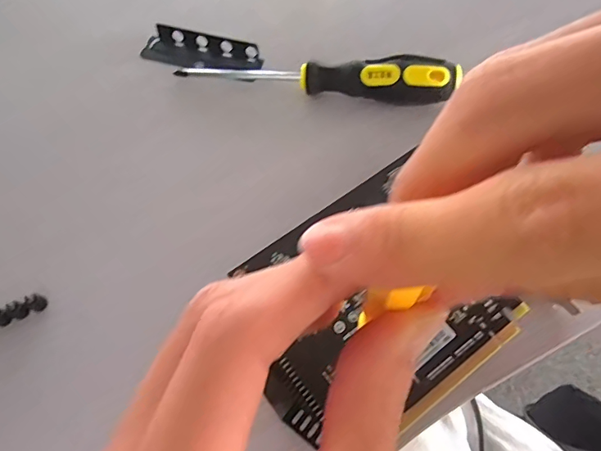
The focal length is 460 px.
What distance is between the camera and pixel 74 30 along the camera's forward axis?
1.277 ft

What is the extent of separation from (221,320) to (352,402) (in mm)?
36

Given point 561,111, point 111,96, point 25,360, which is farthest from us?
point 111,96

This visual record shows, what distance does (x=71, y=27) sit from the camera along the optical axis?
38.9 centimetres

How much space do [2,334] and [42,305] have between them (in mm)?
26

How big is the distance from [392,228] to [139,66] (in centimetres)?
32.1

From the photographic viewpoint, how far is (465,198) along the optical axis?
0.085m

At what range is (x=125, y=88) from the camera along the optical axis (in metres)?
0.342

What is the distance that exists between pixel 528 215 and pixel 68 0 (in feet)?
1.443

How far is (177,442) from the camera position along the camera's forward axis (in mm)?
83

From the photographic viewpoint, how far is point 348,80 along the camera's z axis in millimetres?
314

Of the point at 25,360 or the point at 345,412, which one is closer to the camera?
the point at 345,412

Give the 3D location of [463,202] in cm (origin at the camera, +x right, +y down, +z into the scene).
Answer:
(3.0, -0.4, 8.5)

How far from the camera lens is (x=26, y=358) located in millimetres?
253

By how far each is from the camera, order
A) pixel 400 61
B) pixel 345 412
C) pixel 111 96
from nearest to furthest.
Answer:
pixel 345 412 → pixel 400 61 → pixel 111 96

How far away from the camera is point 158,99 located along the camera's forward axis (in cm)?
33.3

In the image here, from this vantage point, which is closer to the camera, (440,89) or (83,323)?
(83,323)

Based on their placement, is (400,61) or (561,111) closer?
(561,111)

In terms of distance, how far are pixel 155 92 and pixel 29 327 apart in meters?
0.179

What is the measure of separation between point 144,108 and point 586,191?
31.5cm

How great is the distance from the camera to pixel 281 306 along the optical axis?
9.5 cm

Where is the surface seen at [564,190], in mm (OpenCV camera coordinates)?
(41, -6, 72)

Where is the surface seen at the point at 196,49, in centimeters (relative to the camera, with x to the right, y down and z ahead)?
(-8.1, -13.7, 35.7)
